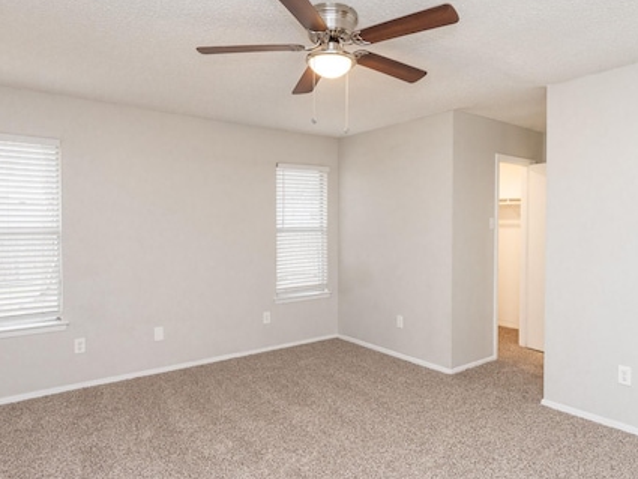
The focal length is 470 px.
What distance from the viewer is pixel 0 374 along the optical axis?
3.78m

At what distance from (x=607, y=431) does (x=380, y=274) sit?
8.49ft

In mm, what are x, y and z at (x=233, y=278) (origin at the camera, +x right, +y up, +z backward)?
(-866, -404, -4910)

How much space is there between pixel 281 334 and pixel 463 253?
7.28 ft

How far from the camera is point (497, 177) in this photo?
15.0ft

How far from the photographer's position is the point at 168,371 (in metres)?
4.49

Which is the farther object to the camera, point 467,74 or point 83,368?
point 83,368

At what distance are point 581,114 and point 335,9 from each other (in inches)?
79.9

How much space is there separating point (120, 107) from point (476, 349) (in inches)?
155

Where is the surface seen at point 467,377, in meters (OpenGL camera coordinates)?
(1.34, -1.24, -4.08)

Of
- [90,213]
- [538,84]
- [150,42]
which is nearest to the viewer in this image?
[150,42]

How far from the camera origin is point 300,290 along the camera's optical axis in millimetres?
5460

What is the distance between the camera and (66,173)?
4002mm

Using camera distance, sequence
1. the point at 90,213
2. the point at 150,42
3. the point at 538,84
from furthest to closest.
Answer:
the point at 90,213 → the point at 538,84 → the point at 150,42

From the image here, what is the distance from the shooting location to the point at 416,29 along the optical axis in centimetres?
194

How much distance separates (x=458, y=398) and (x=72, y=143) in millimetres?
3750

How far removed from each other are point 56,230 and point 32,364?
1075mm

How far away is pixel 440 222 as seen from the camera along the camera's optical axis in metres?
4.27

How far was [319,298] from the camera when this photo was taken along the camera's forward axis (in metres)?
5.52

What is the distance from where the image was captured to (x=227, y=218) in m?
4.85

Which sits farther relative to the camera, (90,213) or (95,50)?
(90,213)

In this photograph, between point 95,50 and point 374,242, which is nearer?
point 95,50

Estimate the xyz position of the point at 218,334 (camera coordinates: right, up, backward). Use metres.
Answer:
(-1.00, -0.96, -4.82)
